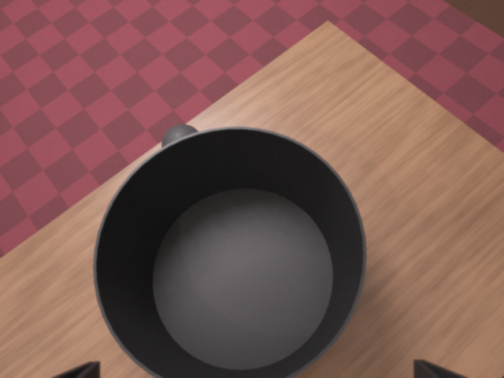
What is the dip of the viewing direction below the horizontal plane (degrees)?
66 deg

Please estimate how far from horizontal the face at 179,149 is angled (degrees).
85 deg

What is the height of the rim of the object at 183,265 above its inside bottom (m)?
0.08 m

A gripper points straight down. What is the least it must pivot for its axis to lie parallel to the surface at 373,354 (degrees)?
90 deg

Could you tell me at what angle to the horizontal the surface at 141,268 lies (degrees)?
80 deg

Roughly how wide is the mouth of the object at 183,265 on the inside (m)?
0.18 m

